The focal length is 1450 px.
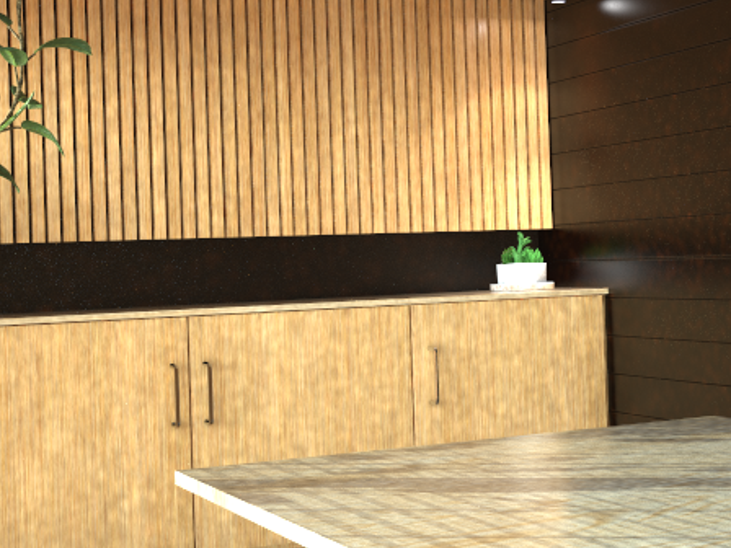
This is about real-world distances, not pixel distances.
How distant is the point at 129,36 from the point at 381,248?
1925mm

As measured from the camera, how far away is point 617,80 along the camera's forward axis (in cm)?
813

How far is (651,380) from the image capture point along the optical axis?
7.92 m

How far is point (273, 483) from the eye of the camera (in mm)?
3744

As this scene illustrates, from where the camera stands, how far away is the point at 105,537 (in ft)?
23.8

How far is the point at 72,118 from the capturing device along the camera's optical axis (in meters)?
8.00

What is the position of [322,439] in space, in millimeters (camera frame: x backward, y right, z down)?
(-7671, -221, 866)

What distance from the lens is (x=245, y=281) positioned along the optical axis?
836cm

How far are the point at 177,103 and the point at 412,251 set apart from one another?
1.70 metres

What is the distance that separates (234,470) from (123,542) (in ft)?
11.3

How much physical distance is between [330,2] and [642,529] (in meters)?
5.89

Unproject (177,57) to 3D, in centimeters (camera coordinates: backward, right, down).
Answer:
(-806, -103, -119)

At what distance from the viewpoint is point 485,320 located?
8030 mm

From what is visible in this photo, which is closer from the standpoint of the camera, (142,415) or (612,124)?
(142,415)

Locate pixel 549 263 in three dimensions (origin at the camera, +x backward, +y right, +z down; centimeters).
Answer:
(-895, 114, -7)

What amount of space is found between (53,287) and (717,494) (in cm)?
534

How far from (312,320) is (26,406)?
1.49 meters

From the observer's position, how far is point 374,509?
328 centimetres

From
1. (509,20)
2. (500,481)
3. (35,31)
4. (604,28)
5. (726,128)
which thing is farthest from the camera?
(509,20)

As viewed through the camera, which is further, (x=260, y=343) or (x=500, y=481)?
(x=260, y=343)

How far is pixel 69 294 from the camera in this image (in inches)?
315

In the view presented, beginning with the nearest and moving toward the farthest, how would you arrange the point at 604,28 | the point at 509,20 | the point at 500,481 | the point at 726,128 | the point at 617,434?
1. the point at 500,481
2. the point at 617,434
3. the point at 726,128
4. the point at 604,28
5. the point at 509,20

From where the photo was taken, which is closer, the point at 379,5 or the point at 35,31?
the point at 35,31
